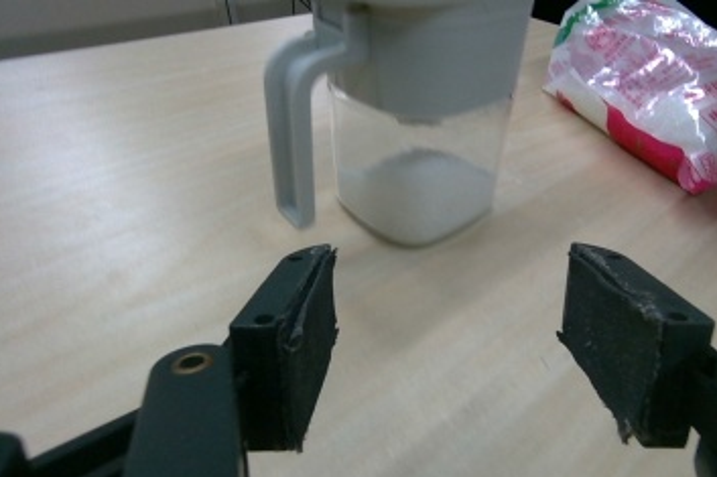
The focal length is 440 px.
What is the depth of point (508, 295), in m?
0.196
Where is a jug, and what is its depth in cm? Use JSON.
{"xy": [417, 57], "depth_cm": 15.3}
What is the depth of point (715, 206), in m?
0.262
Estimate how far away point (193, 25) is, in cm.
151.5
